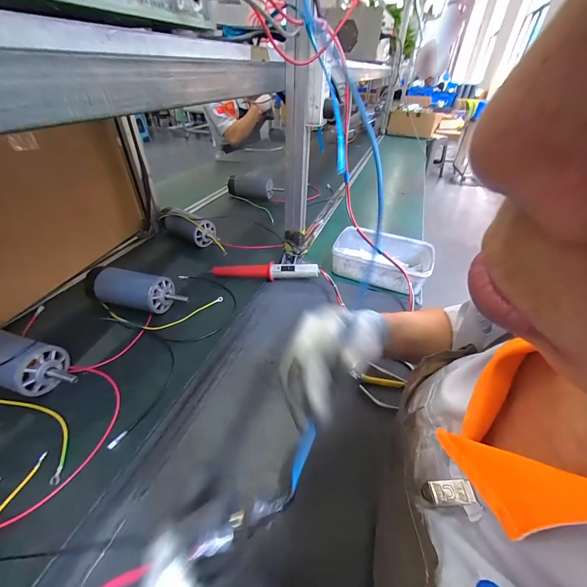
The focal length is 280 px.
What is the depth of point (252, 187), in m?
1.026
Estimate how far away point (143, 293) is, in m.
0.539
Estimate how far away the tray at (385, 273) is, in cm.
67.9
